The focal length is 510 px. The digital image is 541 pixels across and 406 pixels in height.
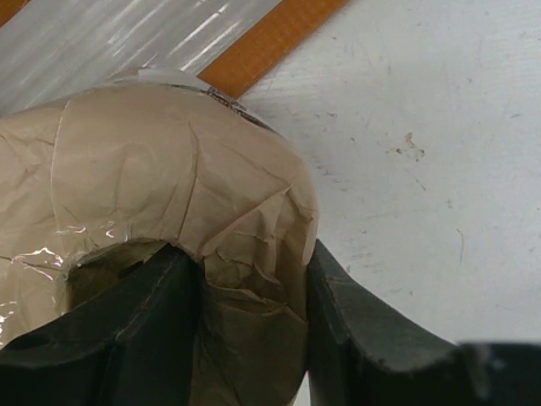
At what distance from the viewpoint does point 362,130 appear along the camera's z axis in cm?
27.1

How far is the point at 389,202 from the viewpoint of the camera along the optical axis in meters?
0.278

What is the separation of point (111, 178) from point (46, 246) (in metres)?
0.022

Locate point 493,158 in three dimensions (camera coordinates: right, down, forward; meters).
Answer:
(0.121, -0.024, 0.277)

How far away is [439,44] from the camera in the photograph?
26.6 centimetres

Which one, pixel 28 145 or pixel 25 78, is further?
pixel 25 78

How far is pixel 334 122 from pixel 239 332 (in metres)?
0.170

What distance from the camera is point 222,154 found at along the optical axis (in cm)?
12.0

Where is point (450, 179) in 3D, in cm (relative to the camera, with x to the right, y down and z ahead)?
(9.8, -1.3, 27.7)

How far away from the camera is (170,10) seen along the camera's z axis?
0.828ft

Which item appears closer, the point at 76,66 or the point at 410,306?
the point at 76,66

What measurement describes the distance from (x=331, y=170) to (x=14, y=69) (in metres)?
0.170

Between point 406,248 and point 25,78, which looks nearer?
point 25,78

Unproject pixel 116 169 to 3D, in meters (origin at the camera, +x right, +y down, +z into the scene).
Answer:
(-0.035, -0.008, 0.115)

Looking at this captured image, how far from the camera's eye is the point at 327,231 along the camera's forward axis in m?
0.278

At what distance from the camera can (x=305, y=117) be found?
26.8cm

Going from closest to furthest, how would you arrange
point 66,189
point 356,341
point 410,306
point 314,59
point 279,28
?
point 356,341, point 66,189, point 279,28, point 314,59, point 410,306

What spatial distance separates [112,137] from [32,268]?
0.118 feet

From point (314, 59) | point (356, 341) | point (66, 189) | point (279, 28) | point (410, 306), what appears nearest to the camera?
point (356, 341)

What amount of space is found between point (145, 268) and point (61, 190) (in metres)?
0.027

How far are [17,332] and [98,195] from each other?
0.042m

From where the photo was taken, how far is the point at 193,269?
127 mm

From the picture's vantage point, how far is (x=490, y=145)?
0.276 metres
